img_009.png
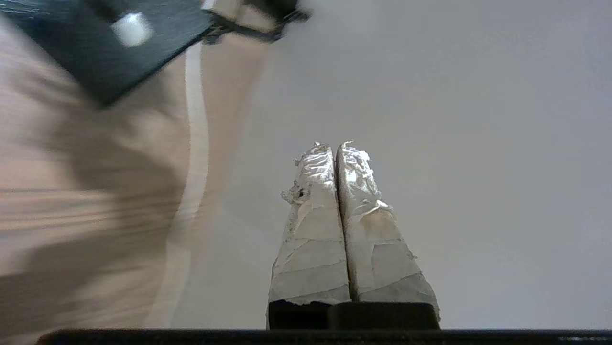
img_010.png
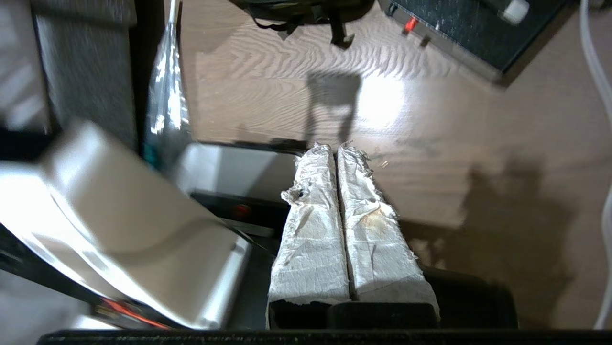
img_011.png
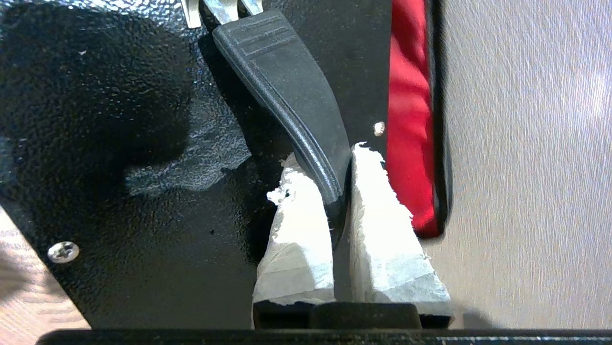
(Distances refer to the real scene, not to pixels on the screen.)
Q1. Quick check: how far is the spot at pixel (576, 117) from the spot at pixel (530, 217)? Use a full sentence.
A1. Taking depth into account, the spot at pixel (576, 117) and the spot at pixel (530, 217) are 0.078 meters apart.

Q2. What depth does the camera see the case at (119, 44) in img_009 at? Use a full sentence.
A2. The range from the camera to the case at (119, 44) in img_009 is 0.327 meters.

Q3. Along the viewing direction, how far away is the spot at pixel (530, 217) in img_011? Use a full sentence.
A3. From where the picture was taken, the spot at pixel (530, 217) in img_011 is about 0.214 meters away.

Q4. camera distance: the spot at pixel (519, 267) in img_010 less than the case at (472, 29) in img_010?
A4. no

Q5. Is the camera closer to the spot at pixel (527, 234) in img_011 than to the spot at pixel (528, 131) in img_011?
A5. no

